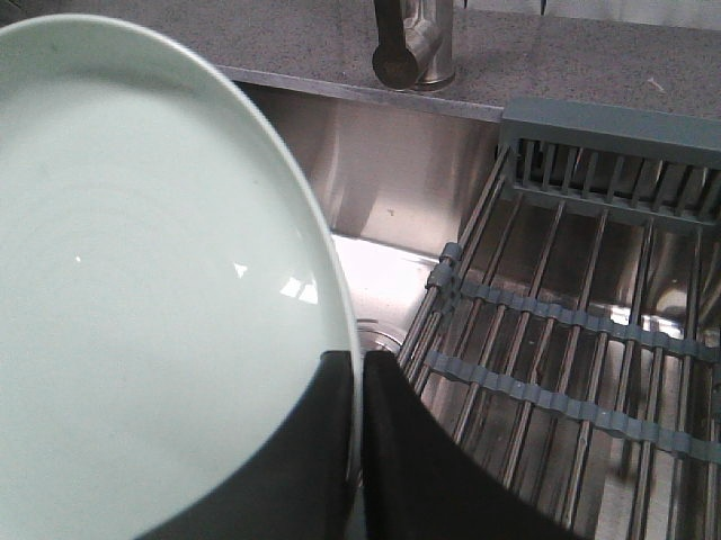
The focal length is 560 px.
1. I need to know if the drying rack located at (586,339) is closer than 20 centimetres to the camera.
no
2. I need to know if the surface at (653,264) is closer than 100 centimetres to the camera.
yes
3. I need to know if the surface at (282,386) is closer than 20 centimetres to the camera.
yes
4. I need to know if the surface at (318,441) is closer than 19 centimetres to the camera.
yes
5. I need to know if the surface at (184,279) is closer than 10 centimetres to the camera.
no
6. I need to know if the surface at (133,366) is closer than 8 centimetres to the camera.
no
